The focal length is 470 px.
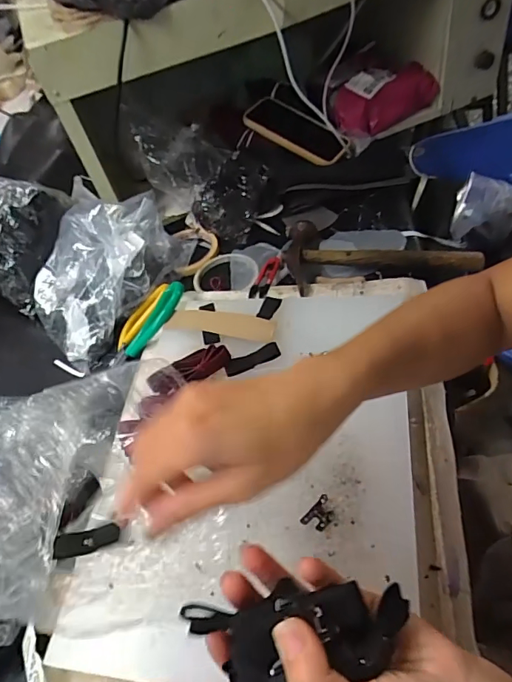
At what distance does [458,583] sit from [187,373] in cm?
28.3

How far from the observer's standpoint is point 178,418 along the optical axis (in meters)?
0.239

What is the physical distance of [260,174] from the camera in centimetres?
68.1

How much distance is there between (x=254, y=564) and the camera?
0.841 ft

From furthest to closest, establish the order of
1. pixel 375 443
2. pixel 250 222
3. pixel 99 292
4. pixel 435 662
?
pixel 250 222, pixel 99 292, pixel 375 443, pixel 435 662

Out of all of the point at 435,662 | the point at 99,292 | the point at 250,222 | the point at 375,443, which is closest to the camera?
the point at 435,662

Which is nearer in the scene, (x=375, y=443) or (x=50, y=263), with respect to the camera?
(x=375, y=443)

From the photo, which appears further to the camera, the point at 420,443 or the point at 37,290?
the point at 37,290

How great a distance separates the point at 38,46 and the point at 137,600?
0.576m

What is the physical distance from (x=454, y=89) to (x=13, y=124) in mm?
795

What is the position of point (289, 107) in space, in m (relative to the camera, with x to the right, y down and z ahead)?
(0.055, -0.381, 0.765)

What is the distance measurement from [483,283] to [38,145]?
31.57 inches

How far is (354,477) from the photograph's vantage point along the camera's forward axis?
0.379 meters

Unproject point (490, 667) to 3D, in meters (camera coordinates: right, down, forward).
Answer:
(0.125, 0.173, 0.249)

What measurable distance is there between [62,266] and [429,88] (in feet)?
2.083

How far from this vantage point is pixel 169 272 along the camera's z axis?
24.82 inches

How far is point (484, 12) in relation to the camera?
0.685m

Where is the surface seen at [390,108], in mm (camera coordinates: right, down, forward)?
(213, -369, 744)

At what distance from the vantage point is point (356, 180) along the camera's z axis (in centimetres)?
68.1

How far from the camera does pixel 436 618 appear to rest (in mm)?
322

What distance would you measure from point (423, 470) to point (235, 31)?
0.549 metres

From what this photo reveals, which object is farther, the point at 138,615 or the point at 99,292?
the point at 99,292

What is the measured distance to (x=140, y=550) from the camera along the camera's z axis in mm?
372
